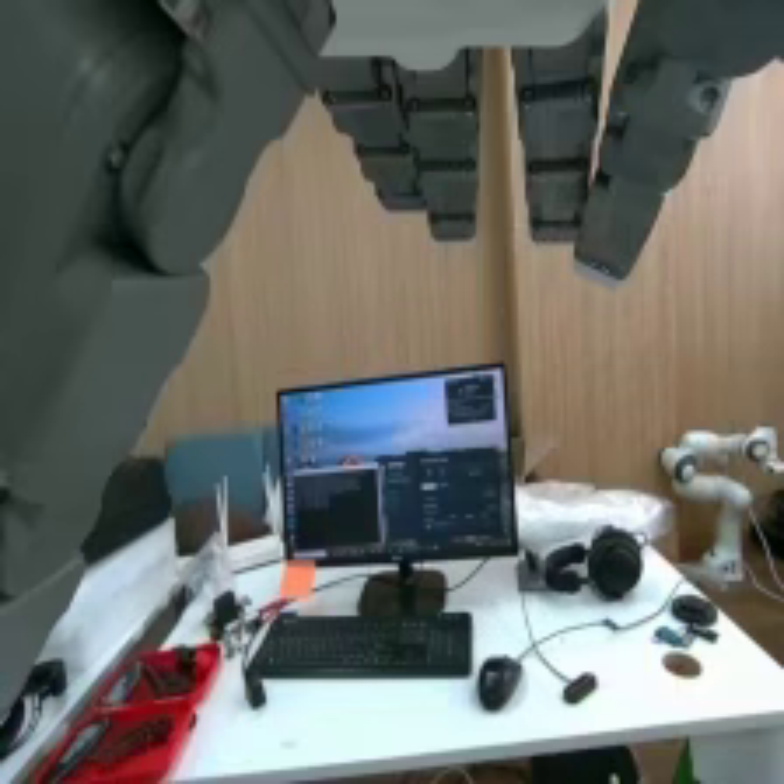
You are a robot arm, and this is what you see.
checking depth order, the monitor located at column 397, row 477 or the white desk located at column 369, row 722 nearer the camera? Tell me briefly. Looks like the white desk.
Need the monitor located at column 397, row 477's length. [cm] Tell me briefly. Somewhere around 52.8 cm.
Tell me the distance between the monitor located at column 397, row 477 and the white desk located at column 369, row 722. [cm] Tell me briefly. About 40.6 cm.
